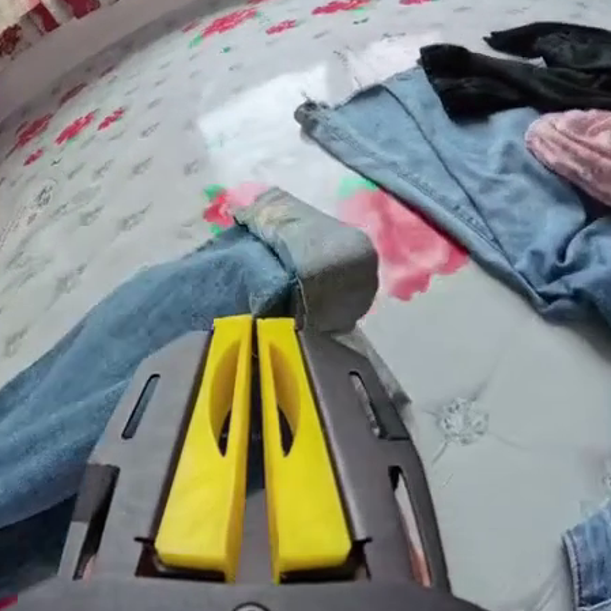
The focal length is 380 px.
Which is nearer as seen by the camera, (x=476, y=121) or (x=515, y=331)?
(x=515, y=331)

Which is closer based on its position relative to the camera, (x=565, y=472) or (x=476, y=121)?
(x=565, y=472)

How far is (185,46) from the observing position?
0.955m

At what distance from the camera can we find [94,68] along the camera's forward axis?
1210 mm

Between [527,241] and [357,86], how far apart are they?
364 mm

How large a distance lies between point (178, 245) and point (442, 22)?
667mm

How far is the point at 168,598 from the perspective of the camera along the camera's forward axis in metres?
0.043

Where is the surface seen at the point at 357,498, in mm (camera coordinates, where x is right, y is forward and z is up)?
(11, 67, -36)

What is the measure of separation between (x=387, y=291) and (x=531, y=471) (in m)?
0.172

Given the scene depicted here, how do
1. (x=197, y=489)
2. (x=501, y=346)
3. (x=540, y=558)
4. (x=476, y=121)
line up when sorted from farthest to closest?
(x=476, y=121) → (x=501, y=346) → (x=540, y=558) → (x=197, y=489)

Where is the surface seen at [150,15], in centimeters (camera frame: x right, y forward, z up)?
(-56.5, 121.2, 118.5)

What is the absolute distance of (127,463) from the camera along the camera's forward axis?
6.8cm

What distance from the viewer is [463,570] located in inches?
7.44

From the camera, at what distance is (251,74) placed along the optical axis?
668 millimetres

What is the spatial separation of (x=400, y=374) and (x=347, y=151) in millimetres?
276

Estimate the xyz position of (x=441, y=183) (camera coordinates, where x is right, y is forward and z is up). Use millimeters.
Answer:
(137, 364, 120)

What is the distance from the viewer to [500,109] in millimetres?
393

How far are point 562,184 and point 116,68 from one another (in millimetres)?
1382

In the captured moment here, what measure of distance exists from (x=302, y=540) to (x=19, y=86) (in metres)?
1.937

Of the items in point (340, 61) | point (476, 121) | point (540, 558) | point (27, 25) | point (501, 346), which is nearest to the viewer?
point (540, 558)

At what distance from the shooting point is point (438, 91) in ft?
1.397

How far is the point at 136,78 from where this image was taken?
0.919m

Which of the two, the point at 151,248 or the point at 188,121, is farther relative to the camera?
the point at 188,121
